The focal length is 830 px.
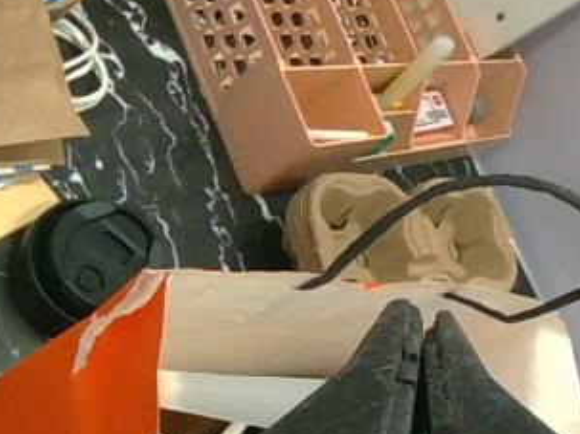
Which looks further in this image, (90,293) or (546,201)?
(546,201)

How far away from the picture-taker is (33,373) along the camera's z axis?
33.4 cm

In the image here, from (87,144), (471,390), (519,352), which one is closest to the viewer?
(471,390)

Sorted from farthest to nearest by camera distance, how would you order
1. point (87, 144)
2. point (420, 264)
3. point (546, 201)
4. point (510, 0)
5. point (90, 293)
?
point (546, 201) → point (510, 0) → point (420, 264) → point (87, 144) → point (90, 293)

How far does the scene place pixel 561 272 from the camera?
84.1cm

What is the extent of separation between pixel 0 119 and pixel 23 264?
8.4cm

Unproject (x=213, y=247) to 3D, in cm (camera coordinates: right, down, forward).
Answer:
(-5.2, 2.2, 62.2)

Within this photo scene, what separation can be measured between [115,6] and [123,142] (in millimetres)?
117

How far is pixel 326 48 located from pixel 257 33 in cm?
9.1

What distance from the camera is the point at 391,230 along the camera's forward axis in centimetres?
64.6

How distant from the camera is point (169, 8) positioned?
690 millimetres

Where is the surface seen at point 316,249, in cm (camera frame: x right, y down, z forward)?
(2.1, 2.3, 58.8)

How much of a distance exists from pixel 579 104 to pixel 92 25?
46.4 cm

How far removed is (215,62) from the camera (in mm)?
662

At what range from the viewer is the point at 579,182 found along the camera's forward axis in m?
0.820

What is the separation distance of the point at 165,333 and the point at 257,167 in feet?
1.274

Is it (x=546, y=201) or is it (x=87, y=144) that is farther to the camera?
(x=546, y=201)

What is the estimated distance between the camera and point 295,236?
1.988 ft

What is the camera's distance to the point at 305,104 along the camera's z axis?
684mm

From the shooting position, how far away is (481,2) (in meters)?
0.785

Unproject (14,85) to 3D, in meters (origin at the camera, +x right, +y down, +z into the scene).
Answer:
(-0.156, -0.077, 0.514)

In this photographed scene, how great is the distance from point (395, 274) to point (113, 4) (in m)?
0.297

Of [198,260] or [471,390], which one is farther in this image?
[198,260]
